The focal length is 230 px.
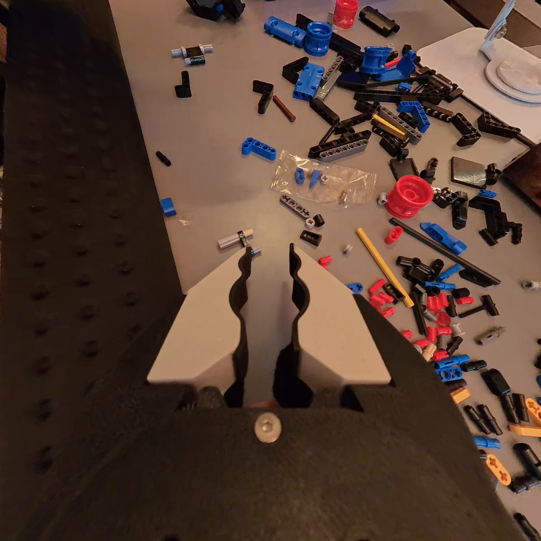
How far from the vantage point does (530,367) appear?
0.157m

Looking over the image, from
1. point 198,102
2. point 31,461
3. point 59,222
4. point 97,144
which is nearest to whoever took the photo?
point 31,461

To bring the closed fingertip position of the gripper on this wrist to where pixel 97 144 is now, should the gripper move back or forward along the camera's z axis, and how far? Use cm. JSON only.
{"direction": "forward", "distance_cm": 2.6}

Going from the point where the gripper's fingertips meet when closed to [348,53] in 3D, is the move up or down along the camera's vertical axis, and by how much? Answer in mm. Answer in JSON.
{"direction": "up", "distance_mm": 248}

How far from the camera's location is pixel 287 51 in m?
0.282

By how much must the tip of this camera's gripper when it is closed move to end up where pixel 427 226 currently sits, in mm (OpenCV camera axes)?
(134, -23, 42)

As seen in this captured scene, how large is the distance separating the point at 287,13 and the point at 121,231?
390mm

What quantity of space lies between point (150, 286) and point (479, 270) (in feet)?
0.790

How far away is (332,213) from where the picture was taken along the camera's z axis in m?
0.195

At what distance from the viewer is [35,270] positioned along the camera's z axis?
0.138 metres

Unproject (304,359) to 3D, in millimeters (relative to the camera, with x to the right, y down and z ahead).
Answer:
(11, 28, 71)

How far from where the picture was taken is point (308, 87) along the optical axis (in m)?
0.245

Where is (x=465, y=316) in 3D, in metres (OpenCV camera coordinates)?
(0.142, 0.034, 0.165)

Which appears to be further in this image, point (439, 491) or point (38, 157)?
point (38, 157)

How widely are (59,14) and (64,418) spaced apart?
38.8cm

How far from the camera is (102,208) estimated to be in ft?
0.517

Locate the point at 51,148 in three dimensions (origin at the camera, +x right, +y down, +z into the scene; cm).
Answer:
(-16.6, -9.3, 17.3)

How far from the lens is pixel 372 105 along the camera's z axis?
0.241 metres

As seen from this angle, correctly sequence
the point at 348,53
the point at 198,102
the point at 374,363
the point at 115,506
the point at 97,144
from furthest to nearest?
the point at 348,53 → the point at 198,102 → the point at 97,144 → the point at 374,363 → the point at 115,506

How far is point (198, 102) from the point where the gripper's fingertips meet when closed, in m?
0.192

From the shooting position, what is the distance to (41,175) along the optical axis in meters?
0.163

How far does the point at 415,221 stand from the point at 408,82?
19.8cm

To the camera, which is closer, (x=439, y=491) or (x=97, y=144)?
(x=439, y=491)

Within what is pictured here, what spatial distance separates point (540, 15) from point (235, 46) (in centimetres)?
51.1

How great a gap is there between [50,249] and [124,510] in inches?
6.48

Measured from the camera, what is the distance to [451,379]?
147 mm

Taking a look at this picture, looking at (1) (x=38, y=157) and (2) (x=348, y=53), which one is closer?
(1) (x=38, y=157)
